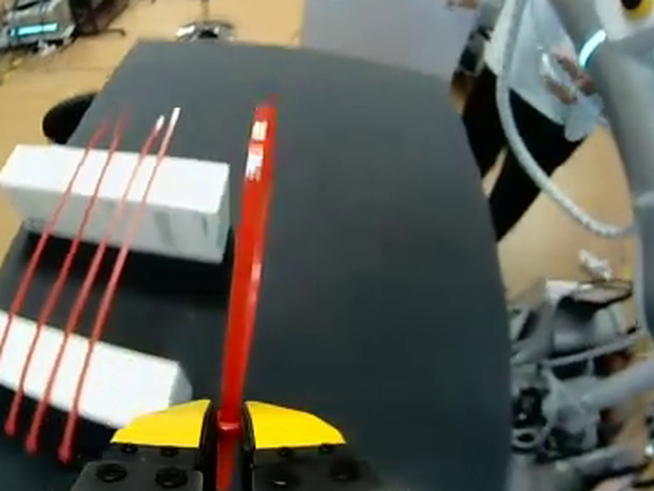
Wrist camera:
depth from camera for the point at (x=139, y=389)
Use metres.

0.259 m

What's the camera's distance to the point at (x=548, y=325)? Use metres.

0.995 m

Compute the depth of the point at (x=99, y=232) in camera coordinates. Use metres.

0.403 m

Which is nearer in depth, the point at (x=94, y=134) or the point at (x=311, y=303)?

The point at (x=311, y=303)

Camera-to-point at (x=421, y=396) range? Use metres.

0.419 m

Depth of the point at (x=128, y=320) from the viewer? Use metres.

0.387 m

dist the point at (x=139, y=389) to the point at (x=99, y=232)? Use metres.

0.232 m

